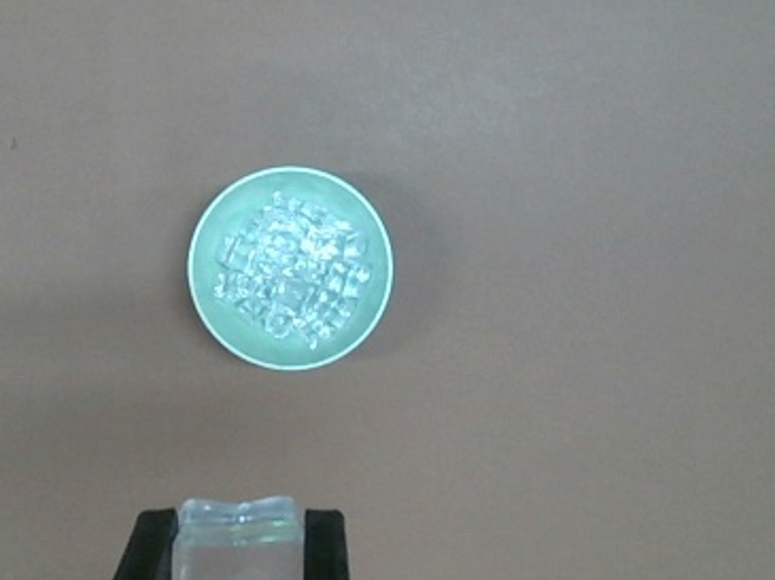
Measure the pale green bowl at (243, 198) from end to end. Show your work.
True size: about 13.5 cm
Edge pixels: (187, 267), (391, 267)
Size in the image = 391 - 187 = 204 px
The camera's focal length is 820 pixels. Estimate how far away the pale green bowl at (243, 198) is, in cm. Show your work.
Distance from the camera = focal length * true size / size in the image = 820 * 13.5 / 204 = 54.3 cm
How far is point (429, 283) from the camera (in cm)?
59.1
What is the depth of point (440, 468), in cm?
60.4
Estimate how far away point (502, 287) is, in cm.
59.0
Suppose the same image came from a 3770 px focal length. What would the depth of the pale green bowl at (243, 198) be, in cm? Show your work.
Distance from the camera = focal length * true size / size in the image = 3770 * 13.5 / 204 = 249.5 cm
